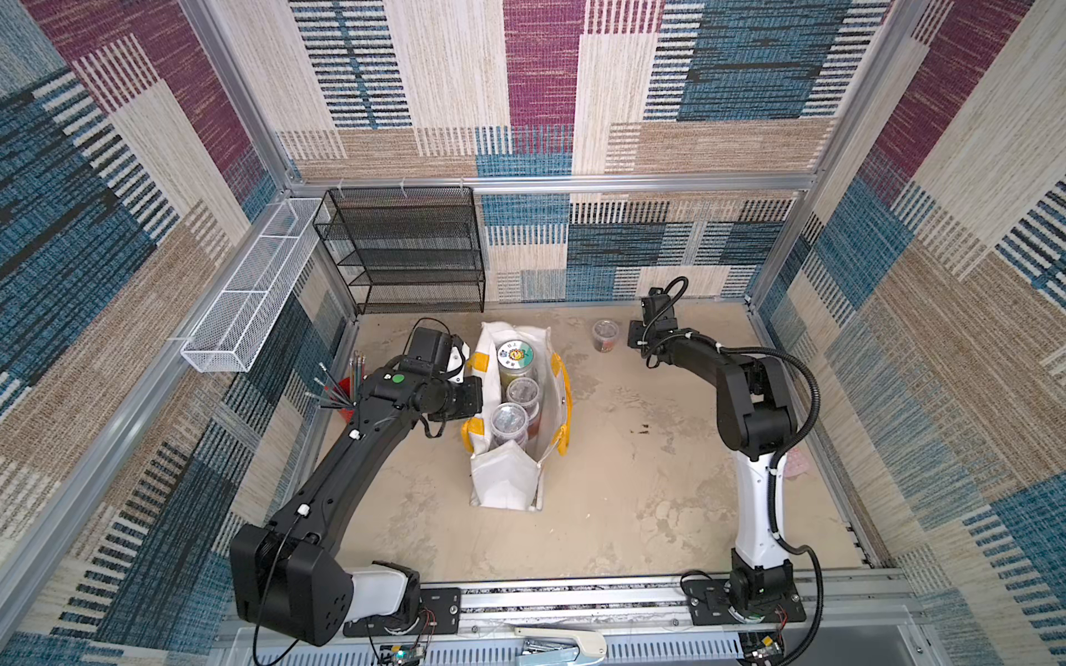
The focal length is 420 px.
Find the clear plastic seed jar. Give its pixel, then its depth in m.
(606, 332), 1.111 m
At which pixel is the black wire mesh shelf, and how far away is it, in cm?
(396, 250), 112.2 cm
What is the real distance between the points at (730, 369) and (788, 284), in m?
0.649
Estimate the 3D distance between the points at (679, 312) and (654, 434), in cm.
41.0
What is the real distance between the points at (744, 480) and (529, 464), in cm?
33.1
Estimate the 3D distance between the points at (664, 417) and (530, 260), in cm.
54.1
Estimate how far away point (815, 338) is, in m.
1.017
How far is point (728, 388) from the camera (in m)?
0.607
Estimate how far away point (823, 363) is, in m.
0.987
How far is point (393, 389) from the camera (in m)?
0.548
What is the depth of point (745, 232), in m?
1.095
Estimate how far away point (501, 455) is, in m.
0.749
